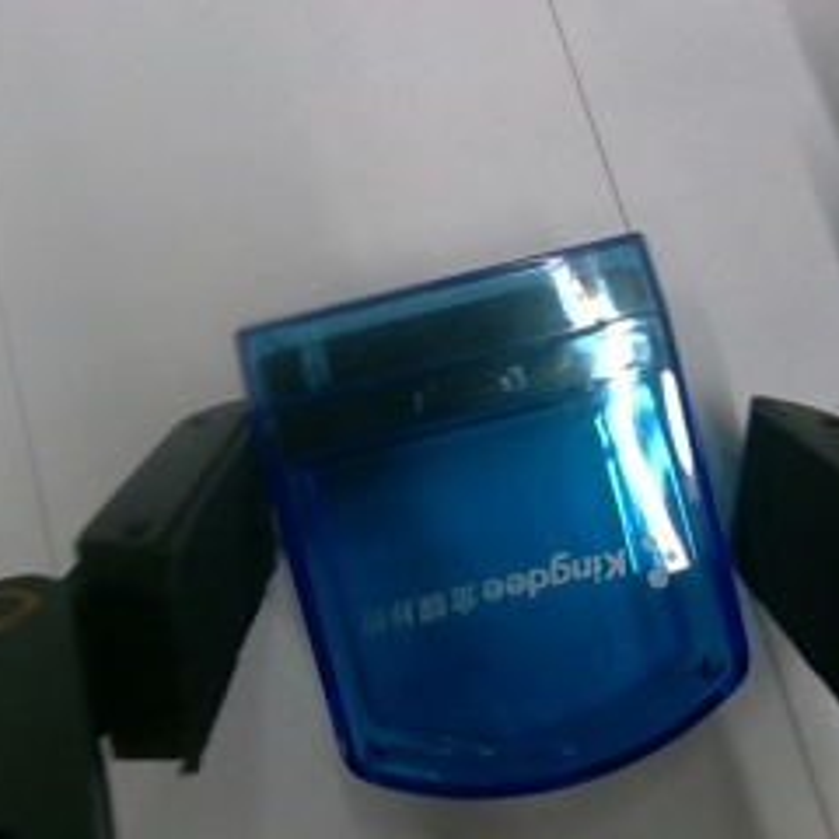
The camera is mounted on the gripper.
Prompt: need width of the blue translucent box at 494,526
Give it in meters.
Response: 0.048 m

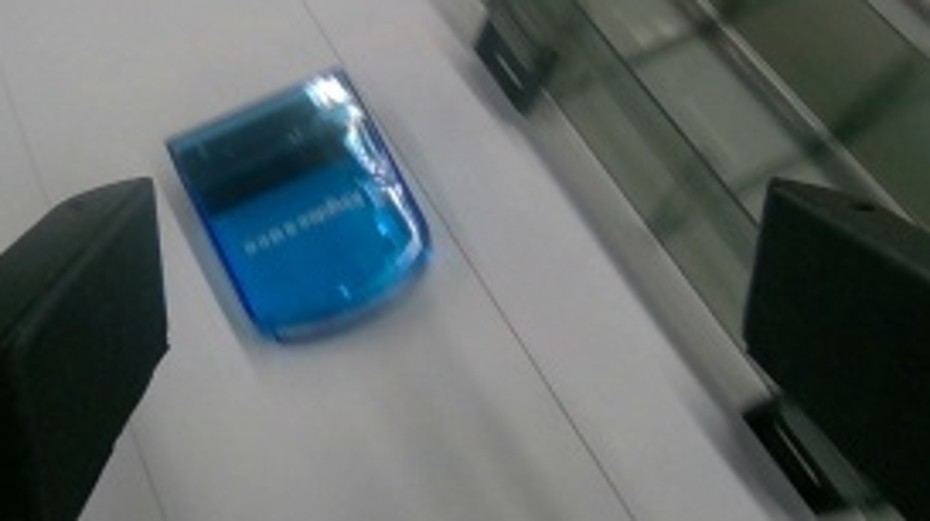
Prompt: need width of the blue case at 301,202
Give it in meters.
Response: 0.047 m

